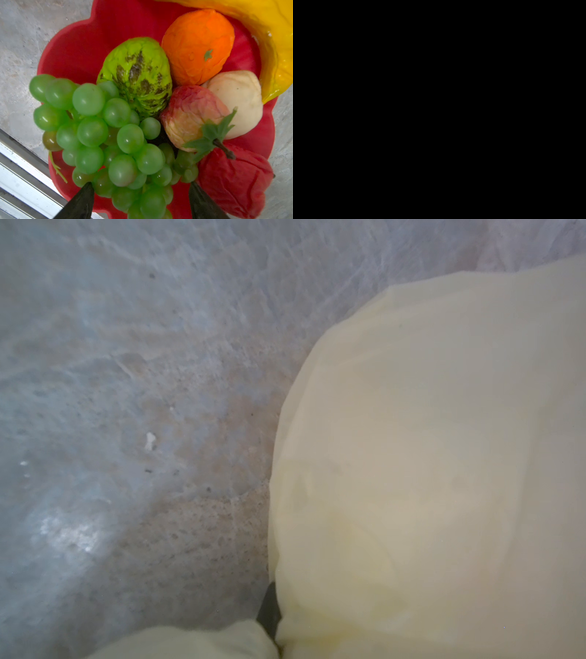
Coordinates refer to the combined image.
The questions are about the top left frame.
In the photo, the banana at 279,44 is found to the right of the gripper.
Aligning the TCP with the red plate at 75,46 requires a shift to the left.
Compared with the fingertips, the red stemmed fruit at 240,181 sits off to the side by 88 mm to the right.
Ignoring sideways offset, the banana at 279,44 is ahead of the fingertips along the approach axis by 61 mm.
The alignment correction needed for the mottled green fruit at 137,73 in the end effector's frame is 4 mm to the left and 71 mm up.
